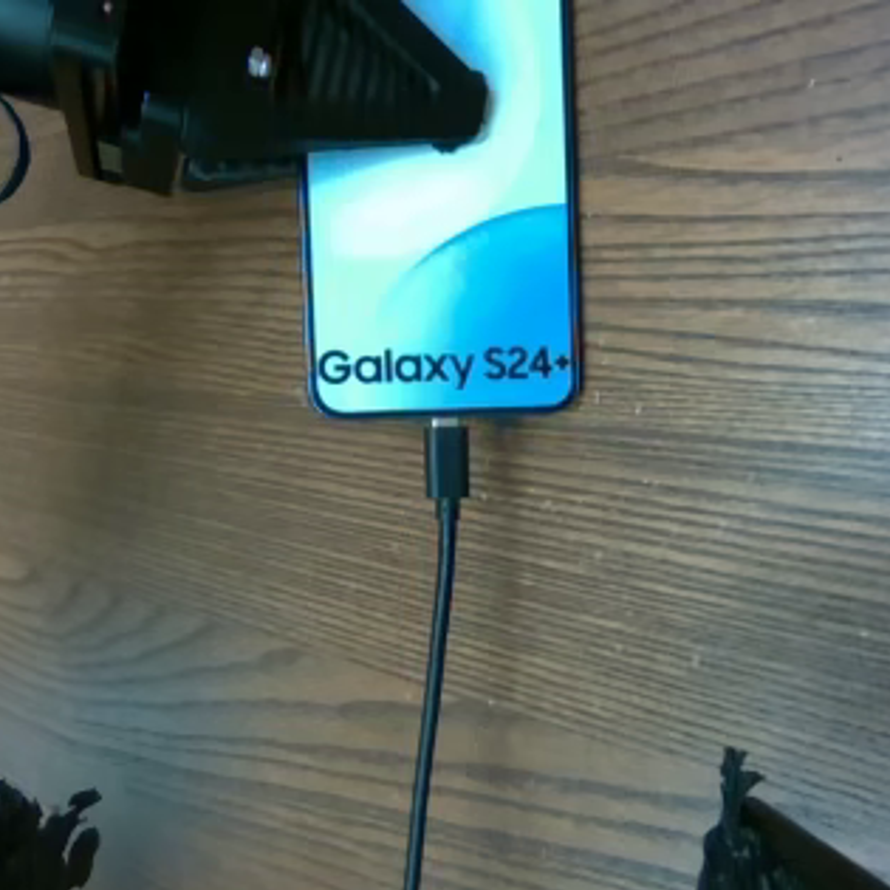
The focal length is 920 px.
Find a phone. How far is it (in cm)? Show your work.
Pixel: (439, 227)
Edges: (303, 211), (574, 204)
Apparent size = sqrt((574 - 303)^2 + (211 - 204)^2) = 271 px
Actual size ≈ 7.5 cm
Depth = focal length * actual size / apparent size = 920 * 7.5 / 271 = 25.5 cm
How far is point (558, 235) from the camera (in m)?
0.251
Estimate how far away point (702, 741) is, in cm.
24.6
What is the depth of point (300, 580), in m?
0.335
